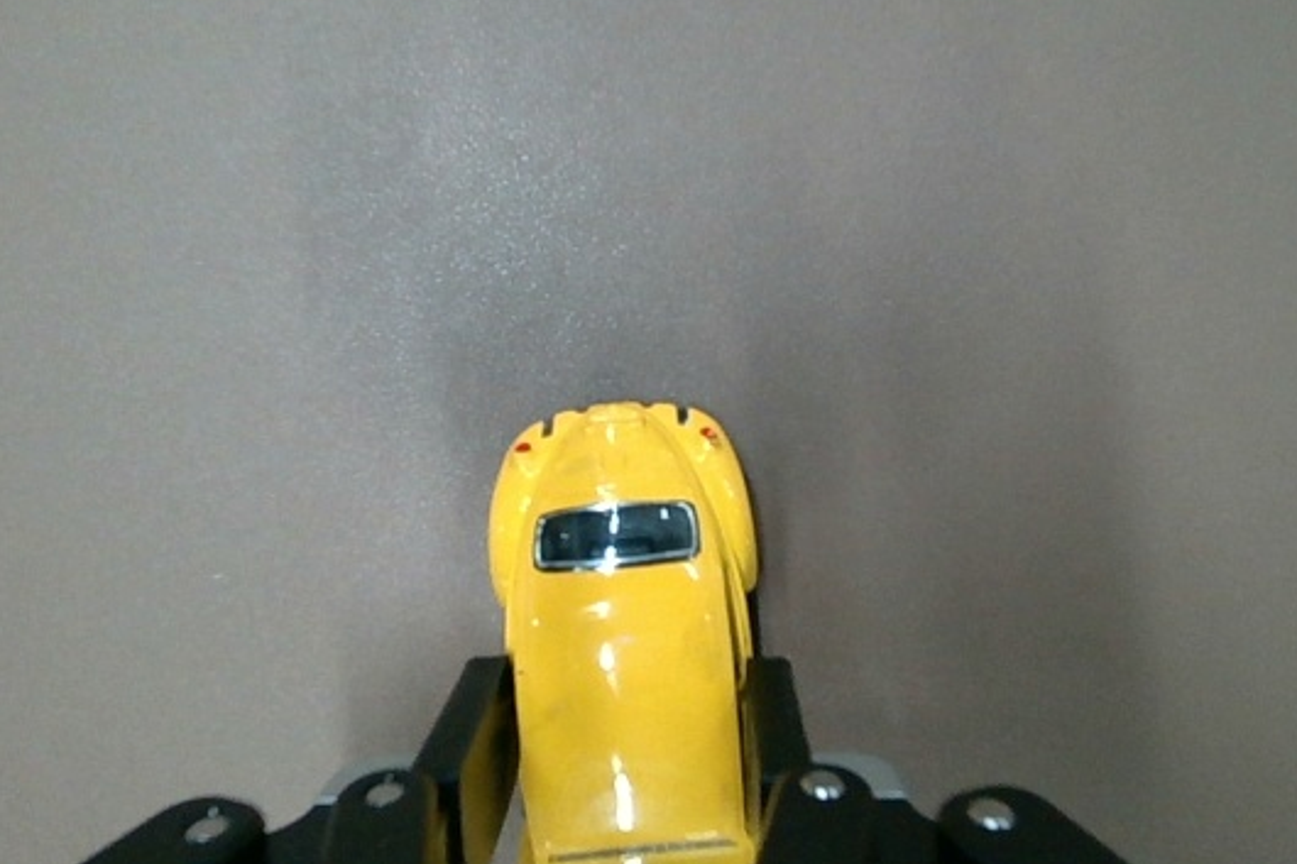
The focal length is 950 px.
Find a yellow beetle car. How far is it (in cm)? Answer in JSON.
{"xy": [622, 534], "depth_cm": 15.5}
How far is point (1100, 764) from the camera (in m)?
0.184
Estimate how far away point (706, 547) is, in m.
0.156
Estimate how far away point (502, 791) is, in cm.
15.0
